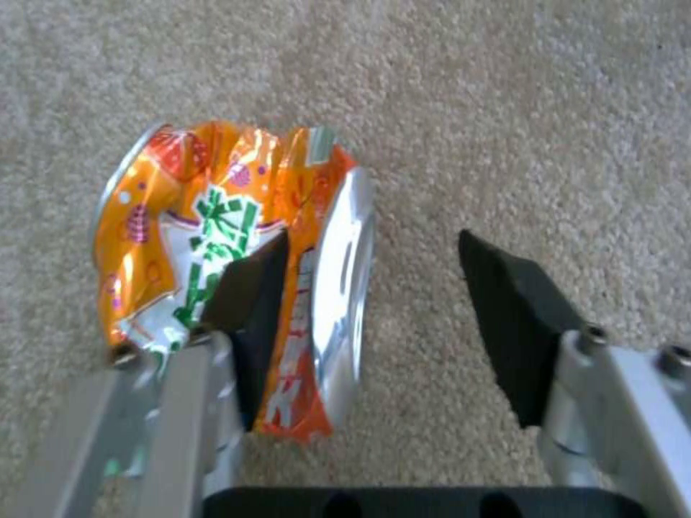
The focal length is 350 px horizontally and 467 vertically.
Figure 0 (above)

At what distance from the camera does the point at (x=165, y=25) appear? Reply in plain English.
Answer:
The depth of the point at (x=165, y=25) is 18.6cm.
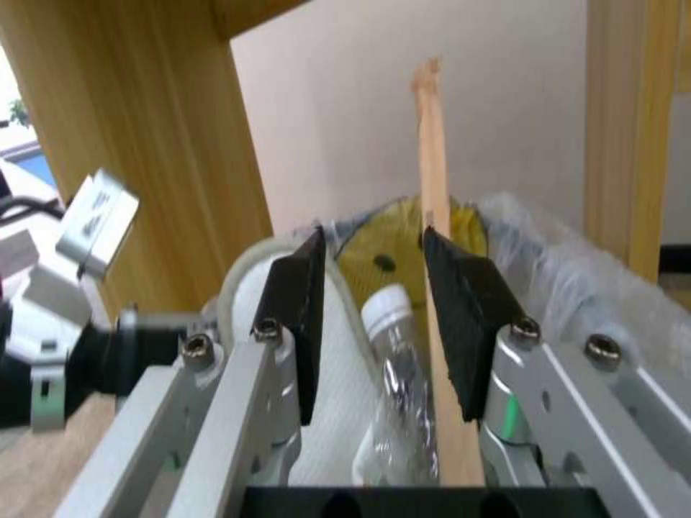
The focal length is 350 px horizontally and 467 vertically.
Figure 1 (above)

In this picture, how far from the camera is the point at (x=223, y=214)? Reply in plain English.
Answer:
Relative to the camera, the point at (x=223, y=214) sits at a depth of 69.7cm.
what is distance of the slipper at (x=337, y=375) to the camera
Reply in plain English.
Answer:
In this image, the depth of the slipper at (x=337, y=375) is roughly 17.0cm.
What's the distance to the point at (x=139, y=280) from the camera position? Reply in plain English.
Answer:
The point at (x=139, y=280) has a depth from the camera of 54.7cm.
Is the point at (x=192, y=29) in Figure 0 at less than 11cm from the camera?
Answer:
No.
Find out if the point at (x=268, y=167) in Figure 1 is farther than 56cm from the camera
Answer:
Yes.
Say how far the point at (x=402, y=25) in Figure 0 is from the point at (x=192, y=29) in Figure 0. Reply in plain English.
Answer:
The actual distance between the point at (x=402, y=25) in Figure 0 and the point at (x=192, y=29) in Figure 0 is close to 11.0cm.
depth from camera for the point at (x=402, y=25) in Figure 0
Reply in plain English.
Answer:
The point at (x=402, y=25) in Figure 0 has a depth from the camera of 17.7cm.
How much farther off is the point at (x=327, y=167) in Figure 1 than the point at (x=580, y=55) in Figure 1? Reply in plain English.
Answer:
Along the optical axis, the point at (x=327, y=167) in Figure 1 lies beyond the point at (x=580, y=55) in Figure 1 by 34.6cm.
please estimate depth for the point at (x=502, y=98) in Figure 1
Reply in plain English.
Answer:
The range from the camera to the point at (x=502, y=98) in Figure 1 is 77.2cm.
